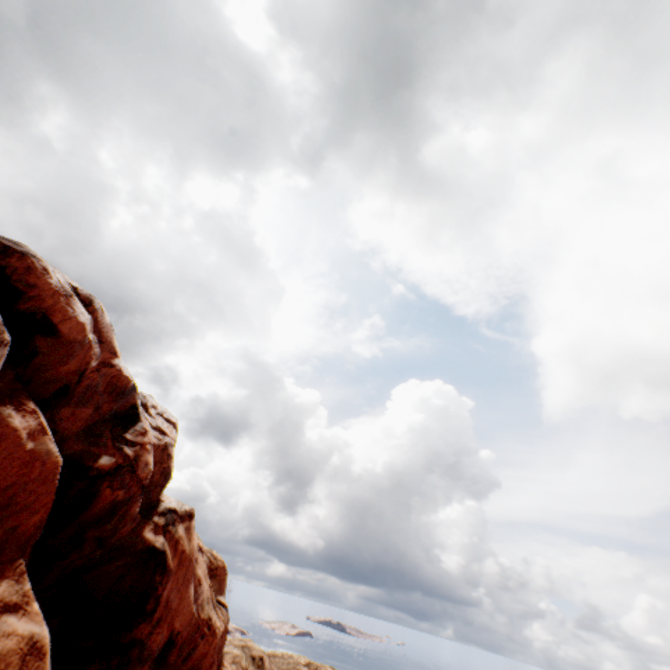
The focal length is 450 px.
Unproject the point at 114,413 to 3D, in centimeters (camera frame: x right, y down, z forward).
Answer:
(-590, 216, 1152)

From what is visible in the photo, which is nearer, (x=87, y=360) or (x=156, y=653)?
(x=87, y=360)

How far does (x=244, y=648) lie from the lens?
61.4 ft

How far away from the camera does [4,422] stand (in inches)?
244

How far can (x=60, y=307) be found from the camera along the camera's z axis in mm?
8148

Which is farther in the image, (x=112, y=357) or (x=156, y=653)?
(x=156, y=653)

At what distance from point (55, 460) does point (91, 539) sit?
395 centimetres

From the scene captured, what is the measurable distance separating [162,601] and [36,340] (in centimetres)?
768

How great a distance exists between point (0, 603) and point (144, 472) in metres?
5.34

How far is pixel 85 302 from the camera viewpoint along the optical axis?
30.2 feet

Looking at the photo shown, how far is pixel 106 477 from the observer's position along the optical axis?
385 inches

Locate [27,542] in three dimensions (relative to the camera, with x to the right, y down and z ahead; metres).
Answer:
(-5.24, 3.57, 7.03)

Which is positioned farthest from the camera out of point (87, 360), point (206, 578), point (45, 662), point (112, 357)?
point (206, 578)

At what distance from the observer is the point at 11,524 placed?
6.63 metres

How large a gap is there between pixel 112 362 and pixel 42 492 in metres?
3.82

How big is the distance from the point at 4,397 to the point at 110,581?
6.17 meters

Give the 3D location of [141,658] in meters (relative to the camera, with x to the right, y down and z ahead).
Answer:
(-5.03, 8.46, 10.60)

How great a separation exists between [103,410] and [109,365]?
1.20 metres

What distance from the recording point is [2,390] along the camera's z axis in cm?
638

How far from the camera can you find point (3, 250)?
7329 millimetres

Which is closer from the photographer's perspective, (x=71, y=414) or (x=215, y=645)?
(x=71, y=414)

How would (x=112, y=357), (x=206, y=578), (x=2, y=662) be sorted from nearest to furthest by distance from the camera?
(x=2, y=662), (x=112, y=357), (x=206, y=578)

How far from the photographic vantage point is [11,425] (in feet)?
20.7
